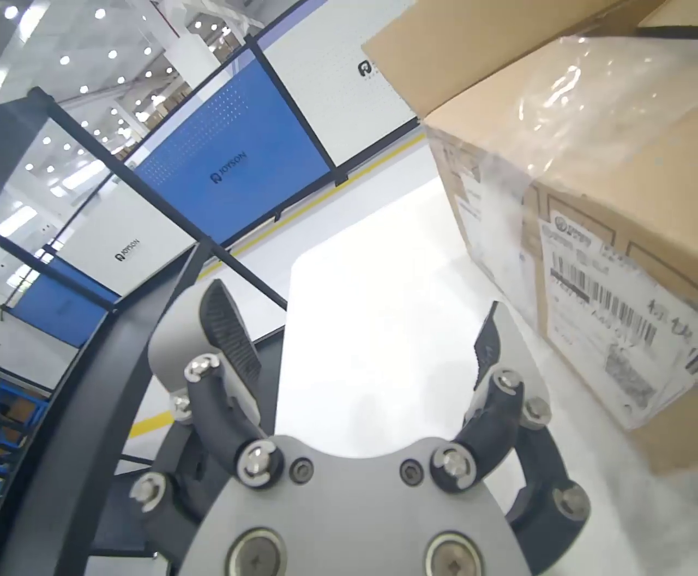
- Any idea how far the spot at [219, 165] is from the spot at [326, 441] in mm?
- 2489 millimeters
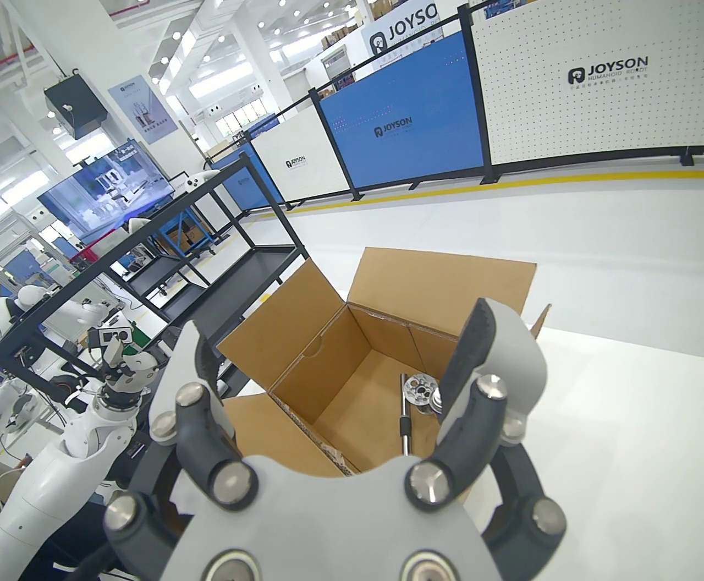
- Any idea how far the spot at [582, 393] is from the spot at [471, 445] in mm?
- 486 millimeters
